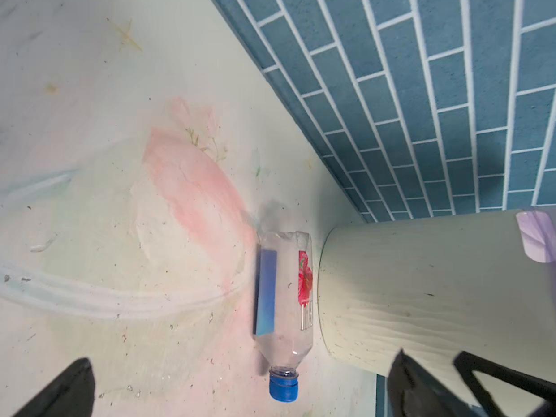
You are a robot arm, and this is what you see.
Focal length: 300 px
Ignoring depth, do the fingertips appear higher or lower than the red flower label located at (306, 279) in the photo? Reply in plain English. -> The fingertips are lower in the photo.
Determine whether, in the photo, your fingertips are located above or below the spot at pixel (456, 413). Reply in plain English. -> The fingertips appear above the spot at pixel (456, 413) in the photo.
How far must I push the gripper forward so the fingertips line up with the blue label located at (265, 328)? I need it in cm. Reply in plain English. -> Measured along the approach axis, the fingertips are short of the blue label located at (265, 328) by 17.5 cm.
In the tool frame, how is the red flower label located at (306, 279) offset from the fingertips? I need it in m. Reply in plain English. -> The TCP reaches the red flower label located at (306, 279) after a tool-frame translation of 0.086 m to the right, 0.167 m down and 0.227 m forward.
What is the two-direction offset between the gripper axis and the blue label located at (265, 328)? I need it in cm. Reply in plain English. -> To center the blue label located at (265, 328) on the tool axis, the gripper moves 3.1 cm to the right and 18.5 cm down.
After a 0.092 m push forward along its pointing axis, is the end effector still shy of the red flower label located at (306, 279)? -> yes
